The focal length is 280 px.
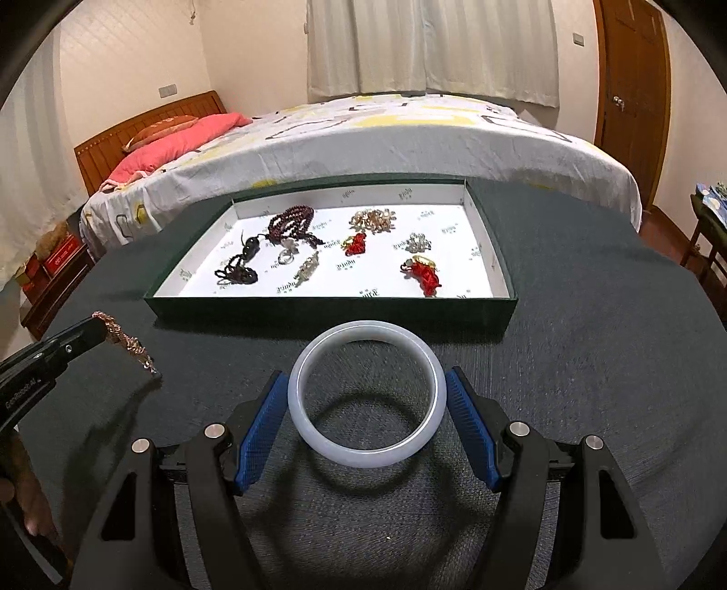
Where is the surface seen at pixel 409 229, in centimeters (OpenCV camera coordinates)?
(4.4, -7.9, 28.6)

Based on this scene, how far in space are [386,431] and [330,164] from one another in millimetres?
496

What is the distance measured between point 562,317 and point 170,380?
32.4cm

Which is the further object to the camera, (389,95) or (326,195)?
(389,95)

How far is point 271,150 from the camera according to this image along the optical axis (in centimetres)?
50.8

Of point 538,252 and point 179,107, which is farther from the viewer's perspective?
point 179,107

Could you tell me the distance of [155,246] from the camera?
371 mm

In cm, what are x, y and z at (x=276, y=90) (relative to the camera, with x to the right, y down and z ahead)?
(-66.3, -155.5, 149.5)

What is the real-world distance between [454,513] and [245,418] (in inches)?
4.42

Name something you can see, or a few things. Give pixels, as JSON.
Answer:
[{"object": "white jade bangle", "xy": [317, 438]}]

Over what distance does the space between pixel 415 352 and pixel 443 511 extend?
8.7 centimetres

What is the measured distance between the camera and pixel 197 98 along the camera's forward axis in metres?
1.342

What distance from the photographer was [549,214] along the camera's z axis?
0.309 metres

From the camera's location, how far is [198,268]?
0.290 metres

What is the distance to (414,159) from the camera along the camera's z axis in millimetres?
452

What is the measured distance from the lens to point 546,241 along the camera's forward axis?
10.22 inches

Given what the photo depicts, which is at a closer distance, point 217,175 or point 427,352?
point 427,352

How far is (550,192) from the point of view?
1.226 feet
